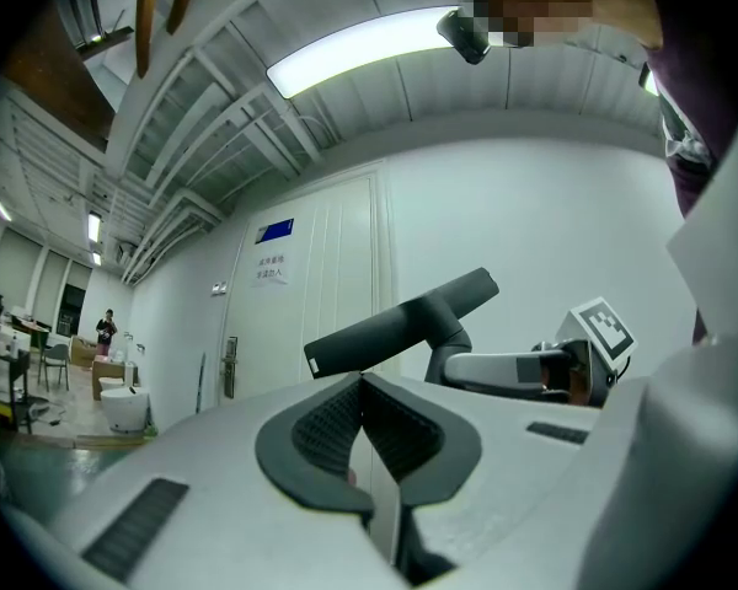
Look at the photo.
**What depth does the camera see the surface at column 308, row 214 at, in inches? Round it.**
Around 39 in.

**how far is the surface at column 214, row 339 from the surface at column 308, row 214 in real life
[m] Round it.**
Around 1.05 m.

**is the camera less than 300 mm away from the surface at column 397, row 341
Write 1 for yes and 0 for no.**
1

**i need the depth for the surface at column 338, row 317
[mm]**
Around 766 mm.

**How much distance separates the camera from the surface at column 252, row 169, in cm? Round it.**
Around 131 cm.

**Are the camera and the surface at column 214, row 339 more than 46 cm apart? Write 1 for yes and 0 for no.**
1

